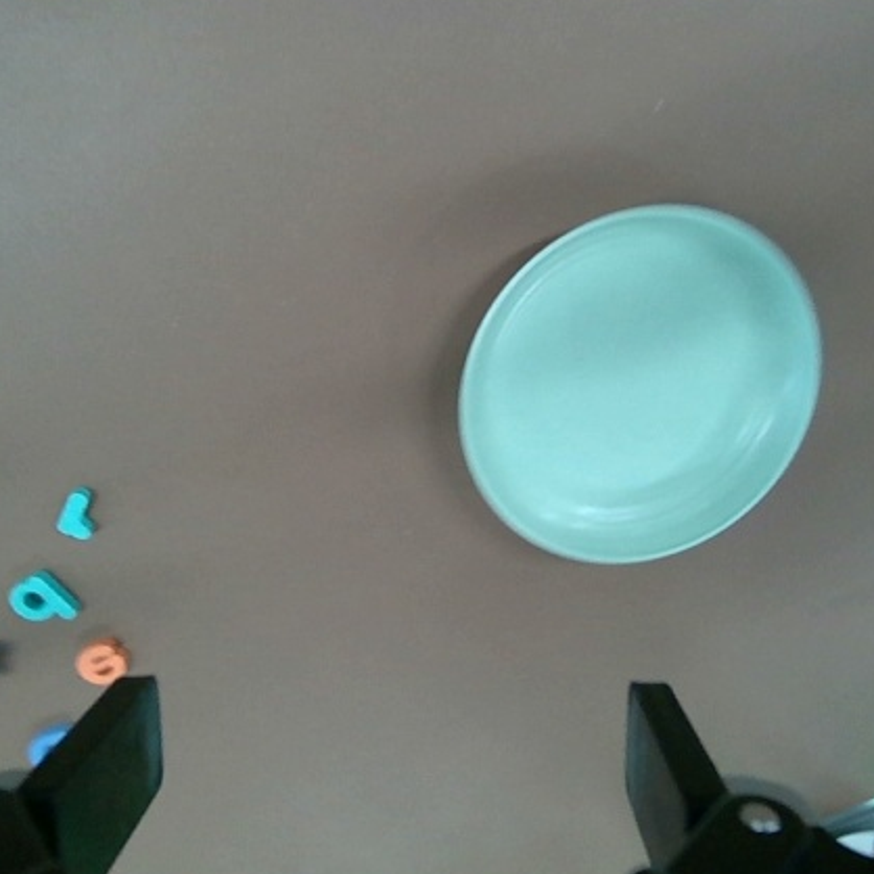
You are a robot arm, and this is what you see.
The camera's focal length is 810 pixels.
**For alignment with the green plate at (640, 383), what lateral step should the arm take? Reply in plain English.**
Roughly 117 mm to the right for the green plate at (640, 383).

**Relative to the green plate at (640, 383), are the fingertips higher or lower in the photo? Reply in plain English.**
In the photo, the fingertips appear lower than the green plate at (640, 383).

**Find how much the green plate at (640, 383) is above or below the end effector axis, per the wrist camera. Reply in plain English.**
Just 39 mm up.

